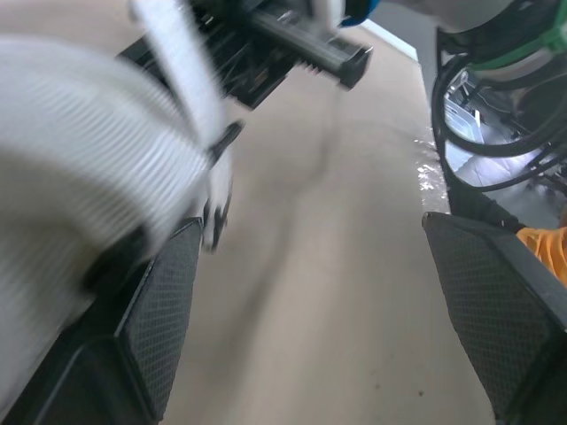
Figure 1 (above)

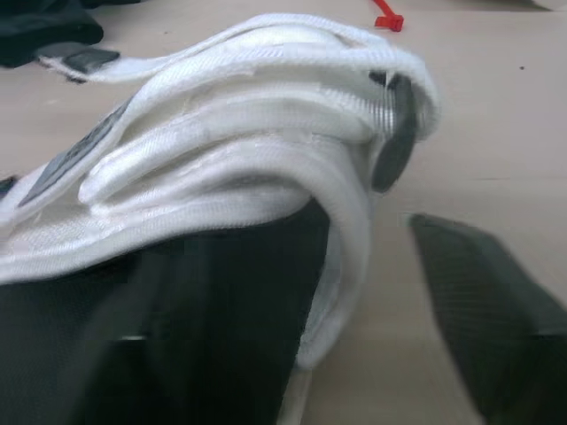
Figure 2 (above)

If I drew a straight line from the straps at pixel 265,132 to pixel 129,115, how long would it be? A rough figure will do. Around 4 cm.
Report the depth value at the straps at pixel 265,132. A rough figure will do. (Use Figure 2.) Around 8 cm.
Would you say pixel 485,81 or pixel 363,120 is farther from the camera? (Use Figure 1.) Pixel 363,120.
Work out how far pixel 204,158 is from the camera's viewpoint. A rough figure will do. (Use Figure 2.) Around 9 cm.
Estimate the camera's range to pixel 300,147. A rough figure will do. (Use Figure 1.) Around 25 cm.
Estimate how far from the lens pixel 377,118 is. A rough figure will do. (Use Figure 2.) Around 9 cm.
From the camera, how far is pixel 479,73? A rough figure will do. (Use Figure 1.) Around 22 cm.
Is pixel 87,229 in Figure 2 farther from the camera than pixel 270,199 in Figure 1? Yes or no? No.
